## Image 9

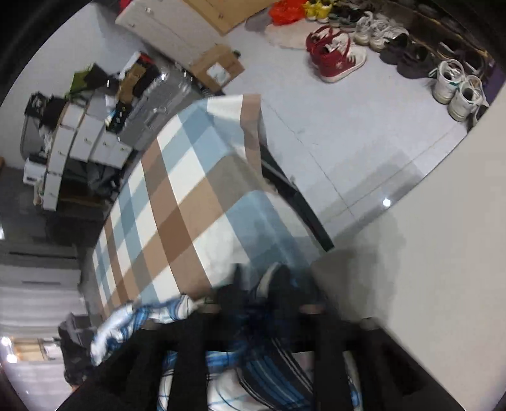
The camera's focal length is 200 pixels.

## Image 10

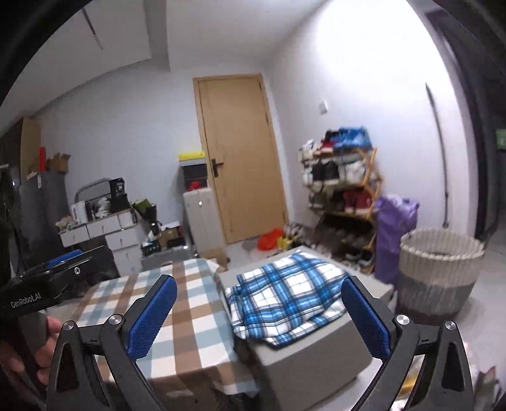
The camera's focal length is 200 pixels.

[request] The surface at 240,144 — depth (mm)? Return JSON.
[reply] {"answer_mm": 2161}
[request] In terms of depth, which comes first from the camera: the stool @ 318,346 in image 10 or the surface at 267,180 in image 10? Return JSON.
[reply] {"answer": "stool @ 318,346 in image 10"}
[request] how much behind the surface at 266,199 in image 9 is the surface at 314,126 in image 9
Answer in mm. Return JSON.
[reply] {"answer_mm": 492}
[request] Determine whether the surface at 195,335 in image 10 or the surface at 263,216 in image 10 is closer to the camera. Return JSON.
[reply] {"answer": "surface at 195,335 in image 10"}
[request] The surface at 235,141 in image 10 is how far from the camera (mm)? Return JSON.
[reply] {"answer_mm": 2140}
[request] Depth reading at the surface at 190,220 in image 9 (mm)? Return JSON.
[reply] {"answer_mm": 279}
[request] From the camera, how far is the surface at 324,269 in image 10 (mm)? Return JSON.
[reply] {"answer_mm": 439}
